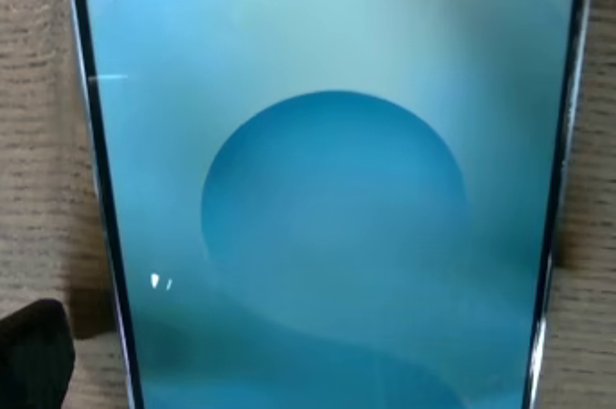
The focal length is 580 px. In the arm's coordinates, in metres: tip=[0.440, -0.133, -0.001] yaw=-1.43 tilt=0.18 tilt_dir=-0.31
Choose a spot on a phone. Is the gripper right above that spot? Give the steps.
Phone: at (331, 40)
Going straight down, the gripper lands at: (351, 318)
Gap right in the image ≈ -0.003 m
Gap up in the image ≈ 0.047 m
Image right, in the arm's axes = (cos(yaw), sin(yaw)) = (cos(-1.43), sin(-1.43)) = (0.140, -0.990)
Image up, in the arm's axes = (-sin(yaw), cos(yaw)) = (0.990, 0.140)
Move = gap right × image right + gap up × image up = -0.003 × (0.140, -0.990) + 0.047 × (0.990, 0.140) = (0.046, 0.010) m
Goal = tip + move = (0.440, -0.133) + (0.046, 0.010) = (0.486, -0.123) m
Length of the move = √(0.046² + 0.010²) = 0.047 m
Lined up (within 0.02 m)? 0.047 ≥ 0.02, so no
